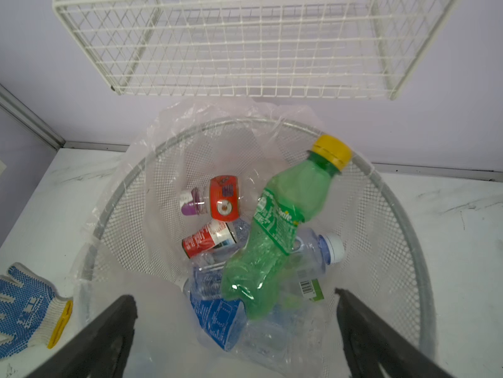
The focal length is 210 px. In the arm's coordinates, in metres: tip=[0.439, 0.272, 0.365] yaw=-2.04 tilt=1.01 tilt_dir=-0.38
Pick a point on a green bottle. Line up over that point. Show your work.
Green bottle: at (281, 222)
Going straight down, the gripper lands at: (248, 311)
Offset right in the image ≈ 0.035 m
Offset up in the image ≈ 0.060 m
Image right, in the arm's axes = (cos(yaw), sin(yaw)) = (cos(-2.04), sin(-2.04)) = (-0.452, -0.892)
Image up, in the arm's axes = (-sin(yaw), cos(yaw)) = (0.892, -0.452)
Move = offset right · image right + offset up · image up = 0.035 · (-0.452, -0.892) + 0.060 · (0.892, -0.452) = (0.038, -0.058) m
New position = tip + move = (0.439, 0.272) + (0.038, -0.058) = (0.477, 0.214) m
Distance to move = √(0.038² + (-0.058)²) = 0.069 m
Lined up before the move (within 0.02 m)? 0.069 ≥ 0.02, so no
